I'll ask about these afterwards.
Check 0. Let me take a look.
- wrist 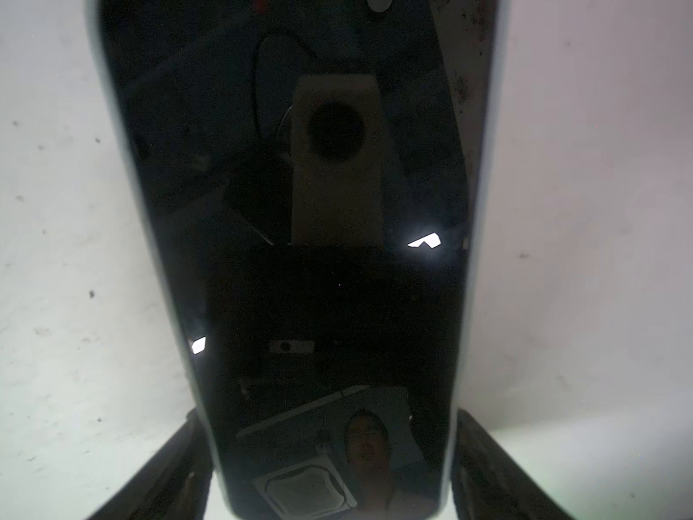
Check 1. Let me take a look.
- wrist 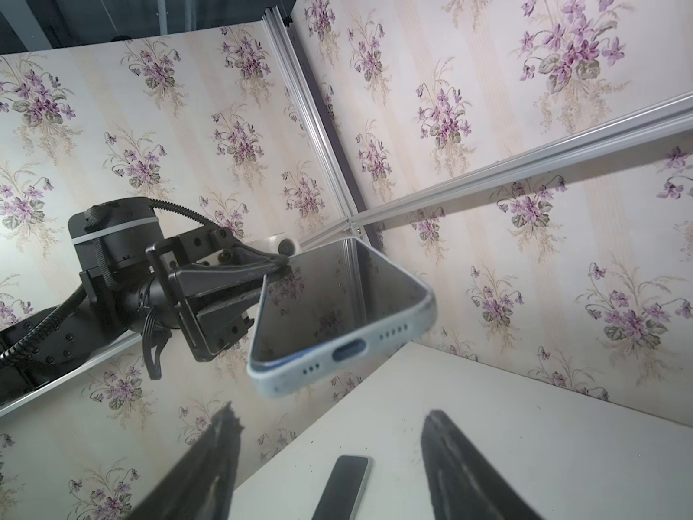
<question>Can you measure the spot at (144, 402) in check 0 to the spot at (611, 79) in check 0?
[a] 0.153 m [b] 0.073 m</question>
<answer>a</answer>
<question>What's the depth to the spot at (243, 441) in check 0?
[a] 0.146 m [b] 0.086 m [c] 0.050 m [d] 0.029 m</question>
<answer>b</answer>
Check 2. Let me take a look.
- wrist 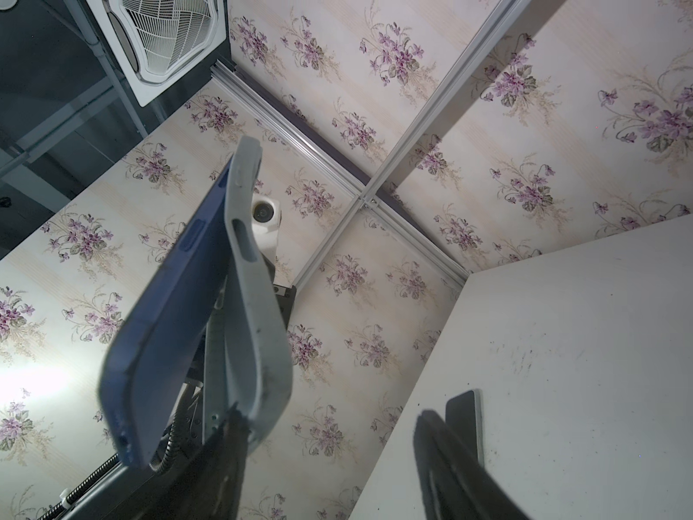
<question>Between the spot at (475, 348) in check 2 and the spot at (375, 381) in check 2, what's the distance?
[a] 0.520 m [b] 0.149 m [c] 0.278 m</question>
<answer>c</answer>
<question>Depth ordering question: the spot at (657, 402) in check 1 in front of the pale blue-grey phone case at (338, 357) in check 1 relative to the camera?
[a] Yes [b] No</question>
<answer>b</answer>
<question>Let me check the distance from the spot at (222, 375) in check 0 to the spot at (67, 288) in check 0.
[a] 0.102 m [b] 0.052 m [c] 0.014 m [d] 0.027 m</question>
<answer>b</answer>
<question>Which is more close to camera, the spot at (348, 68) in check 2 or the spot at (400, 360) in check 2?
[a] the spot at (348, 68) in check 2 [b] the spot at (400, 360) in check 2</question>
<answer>a</answer>
